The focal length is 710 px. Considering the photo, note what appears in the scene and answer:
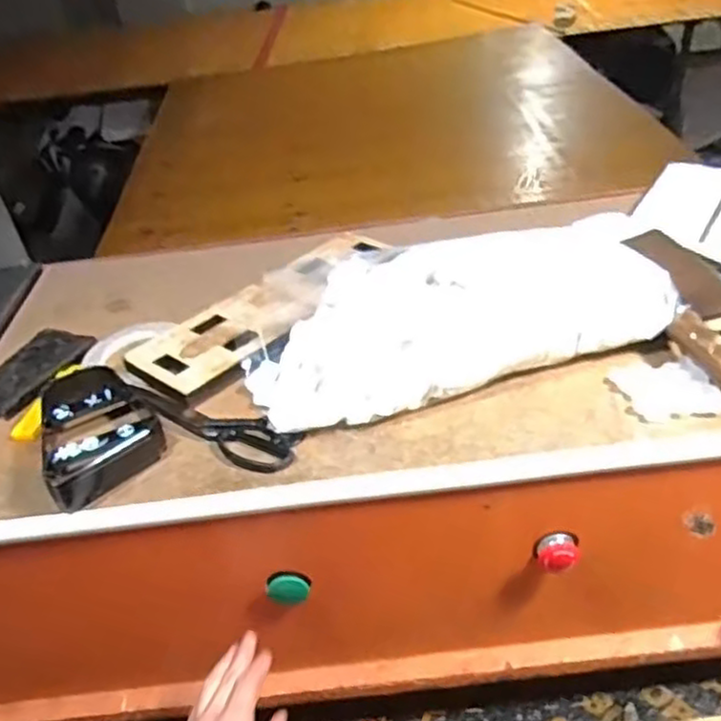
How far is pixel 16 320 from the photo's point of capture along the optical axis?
93.4 centimetres

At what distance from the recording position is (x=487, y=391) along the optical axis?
0.690 metres

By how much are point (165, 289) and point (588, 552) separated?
66.1 centimetres

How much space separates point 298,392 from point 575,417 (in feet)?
0.871

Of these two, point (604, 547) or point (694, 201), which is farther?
point (694, 201)

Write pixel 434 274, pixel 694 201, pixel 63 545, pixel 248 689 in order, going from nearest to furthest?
pixel 248 689 < pixel 63 545 < pixel 434 274 < pixel 694 201

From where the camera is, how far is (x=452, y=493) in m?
0.602

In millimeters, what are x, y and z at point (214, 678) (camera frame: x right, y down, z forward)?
(-132, 287, 593)

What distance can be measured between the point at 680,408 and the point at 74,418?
576mm

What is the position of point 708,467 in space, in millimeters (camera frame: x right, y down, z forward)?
(305, 97, 604)

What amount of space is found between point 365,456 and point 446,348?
0.437 feet

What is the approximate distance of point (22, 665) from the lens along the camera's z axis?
0.738 metres

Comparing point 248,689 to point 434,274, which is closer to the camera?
point 248,689

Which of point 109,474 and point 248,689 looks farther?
point 109,474

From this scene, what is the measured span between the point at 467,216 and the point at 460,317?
0.401 metres

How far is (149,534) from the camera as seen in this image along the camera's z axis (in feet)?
2.083

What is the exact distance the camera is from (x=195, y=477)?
0.633 metres

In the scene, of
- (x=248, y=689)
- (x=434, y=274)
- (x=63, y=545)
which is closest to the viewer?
(x=248, y=689)

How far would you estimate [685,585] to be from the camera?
66.5 centimetres

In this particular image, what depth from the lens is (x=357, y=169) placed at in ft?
8.145

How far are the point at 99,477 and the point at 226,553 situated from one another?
13.3 cm

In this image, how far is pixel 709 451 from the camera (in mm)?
595

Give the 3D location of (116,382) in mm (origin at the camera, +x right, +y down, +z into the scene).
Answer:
(-248, 30, 739)
